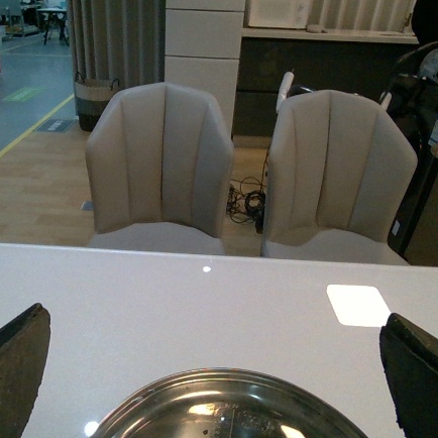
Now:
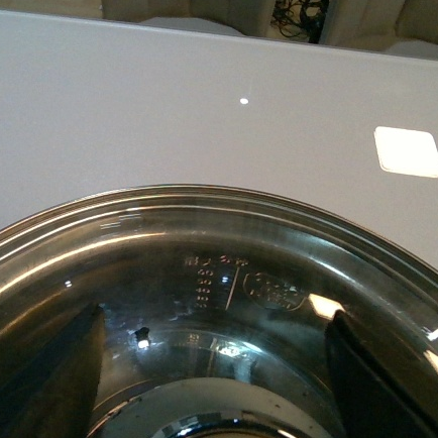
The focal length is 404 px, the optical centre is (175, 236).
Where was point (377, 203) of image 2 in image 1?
[313, 363]
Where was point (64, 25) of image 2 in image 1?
[88, 254]
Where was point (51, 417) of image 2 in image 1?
on the gripper
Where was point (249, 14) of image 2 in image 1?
[208, 219]
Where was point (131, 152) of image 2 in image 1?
[149, 343]
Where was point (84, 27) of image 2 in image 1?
[102, 255]
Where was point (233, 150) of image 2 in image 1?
[216, 336]
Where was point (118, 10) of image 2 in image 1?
[107, 222]
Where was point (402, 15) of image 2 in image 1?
[318, 213]
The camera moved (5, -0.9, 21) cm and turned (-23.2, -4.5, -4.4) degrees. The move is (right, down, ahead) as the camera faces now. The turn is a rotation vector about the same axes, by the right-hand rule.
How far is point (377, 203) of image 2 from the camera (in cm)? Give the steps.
In image 1: (313, 363)
Lens distortion: small
Without the rotation = (313, 363) rotated by (23.2, 4.5, 4.4) degrees = (338, 208)
Parallax in x = 338 - 377 = -39 px
Pixels from centre = 338 - 175 = 163 px
Depth = (focal length * move right - pixels from centre * move ahead) / parallax = (404 * 5 - 163 * 21) / (-39) = (2020 - 3423) / (-39) = -1403 / (-39) = 36.0 cm
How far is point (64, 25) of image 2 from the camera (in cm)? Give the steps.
In image 1: (88, 254)
Lens distortion: small
Without the rotation = (88, 254) rotated by (23.2, 4.5, 4.4) degrees = (122, 79)
Parallax in x = 122 - 64 = 58 px
Pixels from centre = 122 - 175 = -53 px
Depth = (focal length * move right - pixels from centre * move ahead) / parallax = (404 * 5 - (-53) * 21) / 58 = (2020 - (-1113)) / 58 = 3133 / 58 = 54.0 cm
